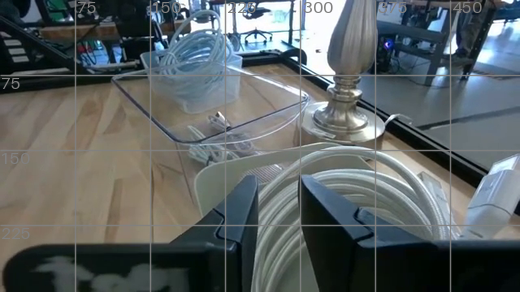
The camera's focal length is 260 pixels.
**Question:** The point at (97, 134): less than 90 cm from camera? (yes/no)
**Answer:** Yes

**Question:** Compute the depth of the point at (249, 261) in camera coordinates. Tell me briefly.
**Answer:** Roughly 7.9 cm.

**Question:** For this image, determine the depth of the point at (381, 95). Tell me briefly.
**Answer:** Depth: 277.5 cm.

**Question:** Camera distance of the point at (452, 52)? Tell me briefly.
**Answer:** 301.2 cm from the camera.

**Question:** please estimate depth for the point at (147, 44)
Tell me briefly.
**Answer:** Looks like 63.4 cm.

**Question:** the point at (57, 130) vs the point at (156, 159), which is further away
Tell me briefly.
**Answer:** That would be the point at (57, 130).

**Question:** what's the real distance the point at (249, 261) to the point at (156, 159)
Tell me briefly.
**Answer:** Best guess: 31.8 cm.

